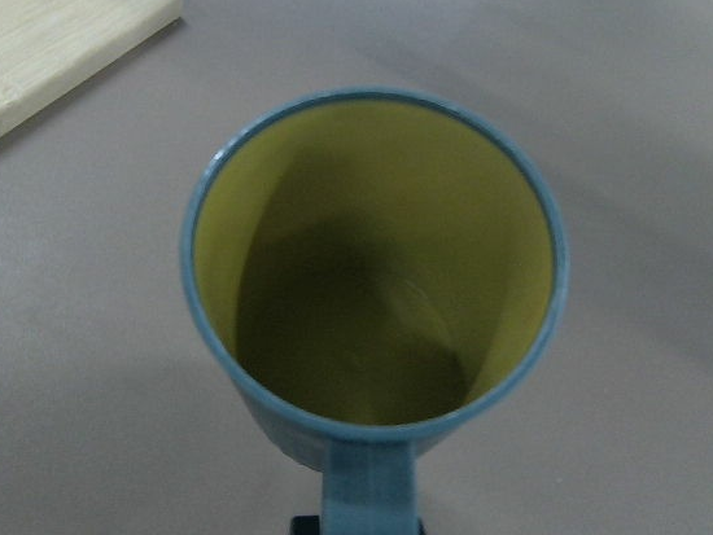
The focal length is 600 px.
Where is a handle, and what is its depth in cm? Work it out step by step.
Position in the image: (367, 477)
Endpoints: (323, 487), (414, 487)
Span in the image = 414 − 323 = 91 px
Actual span ≈ 1.5 cm
Distance from the camera = focal length × actual span ÷ span in the image = 600 × 1.5 ÷ 91 = 9.9 cm
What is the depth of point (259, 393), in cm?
9.8
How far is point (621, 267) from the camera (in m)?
0.376
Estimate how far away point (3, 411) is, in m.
0.235
